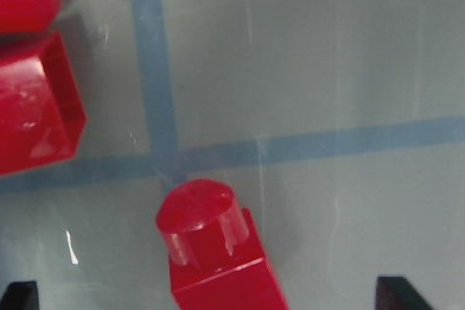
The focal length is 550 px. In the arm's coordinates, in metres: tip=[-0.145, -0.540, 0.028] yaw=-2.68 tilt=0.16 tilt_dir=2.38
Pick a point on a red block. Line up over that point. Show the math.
Red block: pixel (224, 288)
Going straight down, the gripper lands at: (201, 283)
Gap right in the picture ≈ 0.007 m
Gap up in the picture ≈ -0.002 m
Picture right, in the arm's axes = (cos(yaw), sin(yaw)) = (cos(-2.68), sin(-2.68)) = (-0.895, -0.445)
Picture up, in the arm's axes = (-sin(yaw), cos(yaw)) = (0.445, -0.895)
Move = gap right * picture right + gap up * picture up = 0.007 * (-0.895, -0.445) + (-0.002) * (0.445, -0.895) = (-0.007, -0.001) m
Target = tip + move = (-0.145, -0.540) + (-0.007, -0.001) = (-0.152, -0.541) m
Length of the move = sqrt((-0.007)^2 + (-0.001)^2) = 0.007 m
Lined up already (within 0.02 m)? 0.007 < 0.02, so yes
